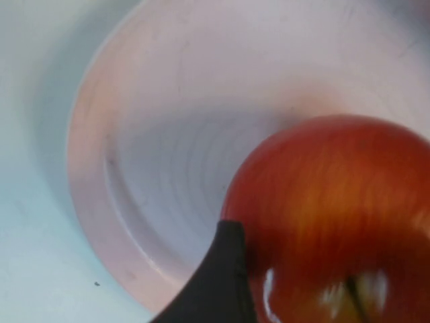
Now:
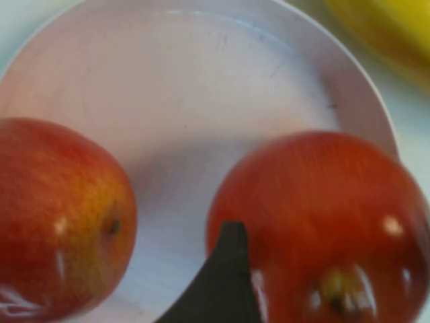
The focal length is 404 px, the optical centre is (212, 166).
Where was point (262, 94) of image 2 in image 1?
[384, 76]
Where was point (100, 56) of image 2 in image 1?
[204, 28]
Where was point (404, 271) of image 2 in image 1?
out of view
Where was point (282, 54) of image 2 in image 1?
[416, 33]
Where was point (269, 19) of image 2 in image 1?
out of view
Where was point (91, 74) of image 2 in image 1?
[192, 47]
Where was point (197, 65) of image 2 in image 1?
[314, 41]
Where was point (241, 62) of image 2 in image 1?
[366, 40]
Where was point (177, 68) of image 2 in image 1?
[289, 44]
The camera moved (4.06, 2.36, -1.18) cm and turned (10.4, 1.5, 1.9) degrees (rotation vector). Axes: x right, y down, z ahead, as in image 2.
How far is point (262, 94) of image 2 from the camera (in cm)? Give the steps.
In image 1: (384, 76)
Lens distortion: small
Corrected for the turn = (384, 76) rotated by (-10.4, -1.5, -1.9) degrees = (366, 146)
Parallax in x = 366 - 262 = 104 px
Pixels from centre = 366 - 212 = 154 px
Depth = (focal length × move right - pixels from centre × move ahead) / parallax = (404 × 4.06 - 154 × (-1.18)) / 104 = (1640.24 - (-181.72)) / 104 = 1821.96 / 104 = 17.5 cm
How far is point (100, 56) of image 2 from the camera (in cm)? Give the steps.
In image 1: (204, 28)
Lens distortion: small
Corrected for the turn = (204, 28) rotated by (-10.4, -1.5, -1.9) degrees = (191, 106)
Parallax in x = 191 - 100 = 91 px
Pixels from centre = 191 - 212 = -21 px
Depth = (focal length × move right - pixels from centre × move ahead) / parallax = (404 × 4.06 - (-21) × (-1.18)) / 91 = (1640.24 - 24.78) / 91 = 1615.46 / 91 = 17.8 cm
